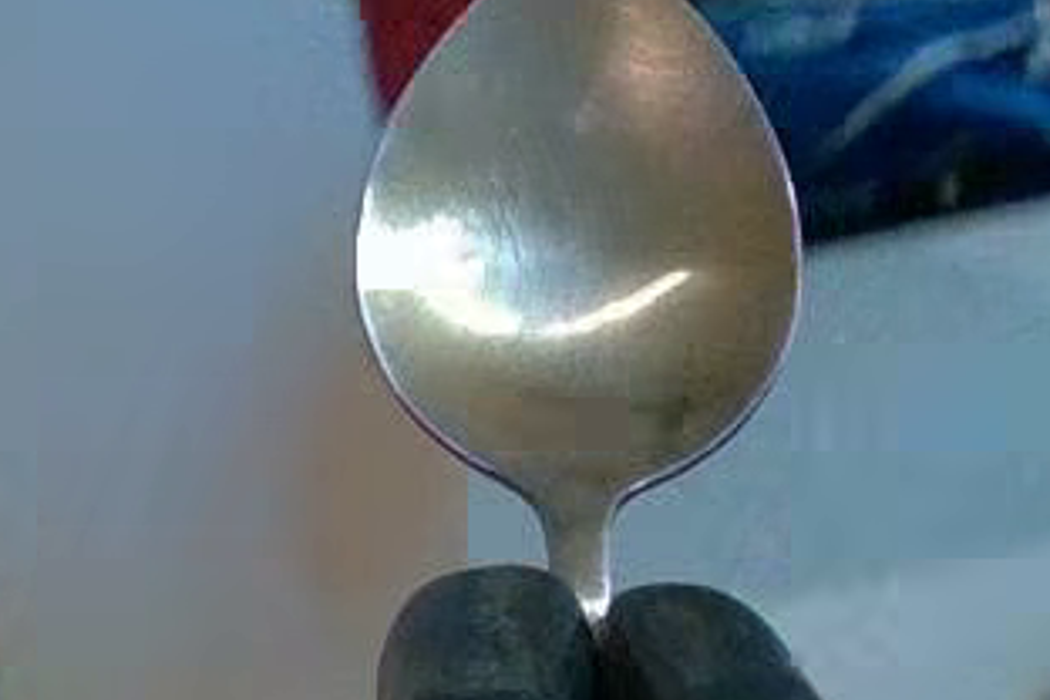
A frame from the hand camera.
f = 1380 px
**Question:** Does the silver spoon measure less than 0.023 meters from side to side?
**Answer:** No

